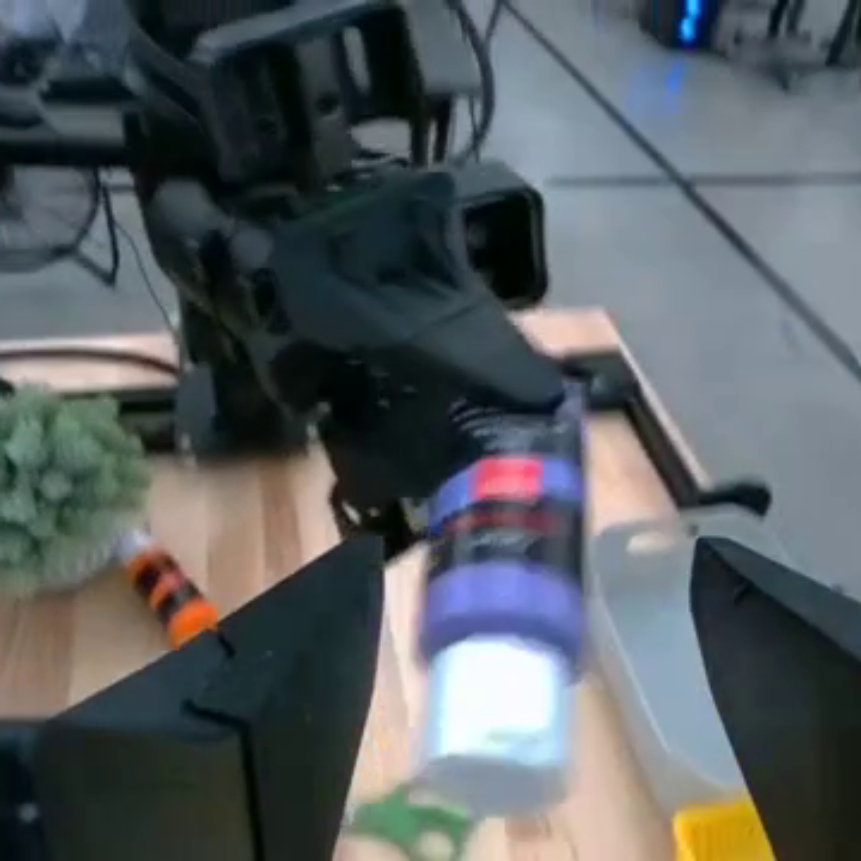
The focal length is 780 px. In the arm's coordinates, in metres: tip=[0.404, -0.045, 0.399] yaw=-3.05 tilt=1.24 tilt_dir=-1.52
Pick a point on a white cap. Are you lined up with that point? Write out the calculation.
White cap: pixel (501, 680)
Going straight down, the gripper lands at: (507, 703)
Gap right in the image: about -0.002 m
Gap up in the image: about 0.004 m
Image right, in the arm's axes = (cos(yaw), sin(yaw)) = (cos(-3.05), sin(-3.05)) = (-0.996, -0.091)
Image up, in the arm's axes = (-sin(yaw), cos(yaw)) = (0.091, -0.996)
Move = gap right * image right + gap up * image up = -0.002 * (-0.996, -0.091) + 0.004 * (0.091, -0.996) = (0.002, -0.004) m
Target = tip + move = (0.404, -0.045) + (0.002, -0.004) = (0.406, -0.049) m
Length of the move = sqrt(0.002^2 + (-0.004)^2) = 0.004 m
Lined up (within 0.02 m)? 0.004 < 0.02, so yes
